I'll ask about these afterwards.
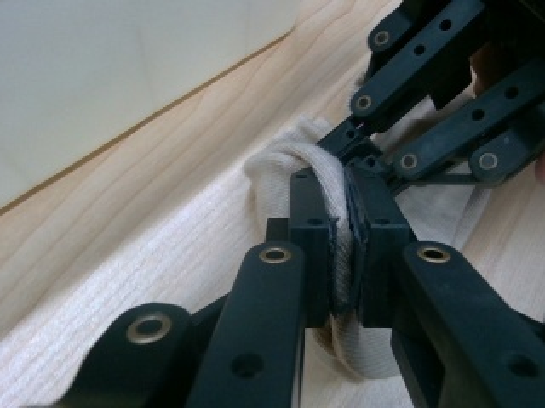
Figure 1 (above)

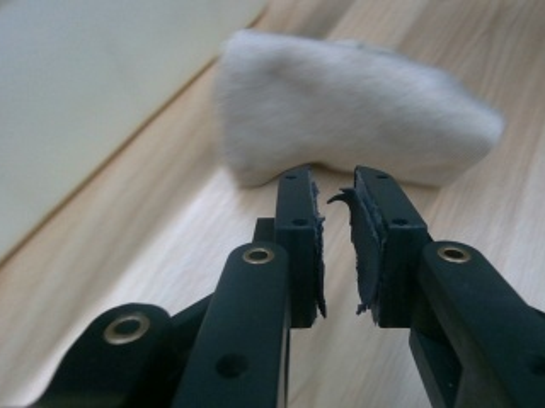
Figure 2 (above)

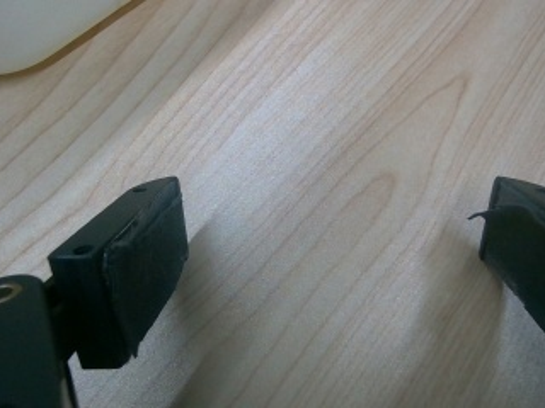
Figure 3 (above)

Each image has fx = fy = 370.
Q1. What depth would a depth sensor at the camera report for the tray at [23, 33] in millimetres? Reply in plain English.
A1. The tray at [23, 33] lies at roughly 128 millimetres from the camera.

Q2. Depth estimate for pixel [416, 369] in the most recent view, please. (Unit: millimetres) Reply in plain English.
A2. The range from the camera to pixel [416, 369] in the most recent view is 86 millimetres.

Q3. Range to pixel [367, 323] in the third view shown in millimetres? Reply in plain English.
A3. The camera is separated from pixel [367, 323] in the third view shown by 92 millimetres.

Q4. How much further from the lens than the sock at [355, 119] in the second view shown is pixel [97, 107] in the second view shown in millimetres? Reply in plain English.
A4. From the viewpoint, pixel [97, 107] in the second view shown is farther than the sock at [355, 119] in the second view shown by approximately 42 millimetres.

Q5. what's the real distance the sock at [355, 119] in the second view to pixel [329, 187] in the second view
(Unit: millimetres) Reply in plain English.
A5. The vector from the sock at [355, 119] in the second view to pixel [329, 187] in the second view has a length of 44 millimetres.

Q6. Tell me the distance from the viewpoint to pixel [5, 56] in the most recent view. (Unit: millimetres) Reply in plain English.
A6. The picture puts pixel [5, 56] in the most recent view at a depth of 129 millimetres.

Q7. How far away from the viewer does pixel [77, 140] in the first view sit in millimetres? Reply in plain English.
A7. By my estimate, pixel [77, 140] in the first view is 149 millimetres from the camera.

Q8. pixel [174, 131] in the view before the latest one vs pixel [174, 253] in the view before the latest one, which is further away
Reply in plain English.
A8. Of the pair pixel [174, 131] in the view before the latest one and pixel [174, 253] in the view before the latest one, the one farther out is pixel [174, 131] in the view before the latest one.

